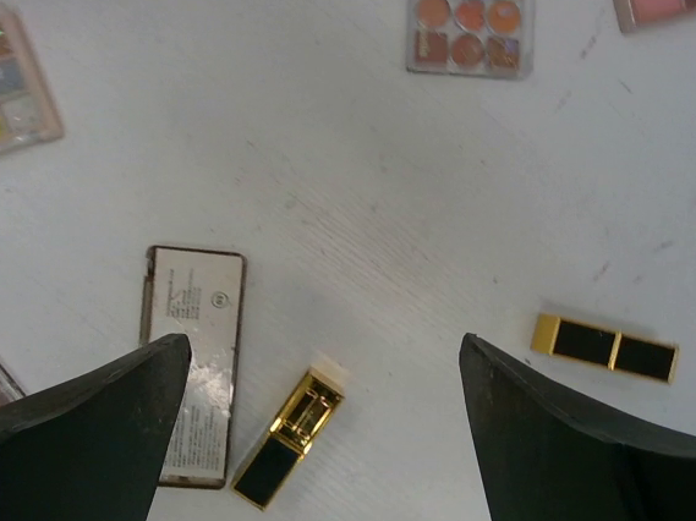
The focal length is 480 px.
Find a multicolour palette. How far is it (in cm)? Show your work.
Position in the image: (464, 33)
Edges: (409, 34), (532, 34)
Size in the image = 532 - 409 = 123 px
True size ≈ 7.1 cm
Distance from the camera = focal length * true size / size in the image = 480 * 7.1 / 123 = 27.7 cm
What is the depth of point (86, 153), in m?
0.253
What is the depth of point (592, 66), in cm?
27.3
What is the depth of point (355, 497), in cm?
27.5
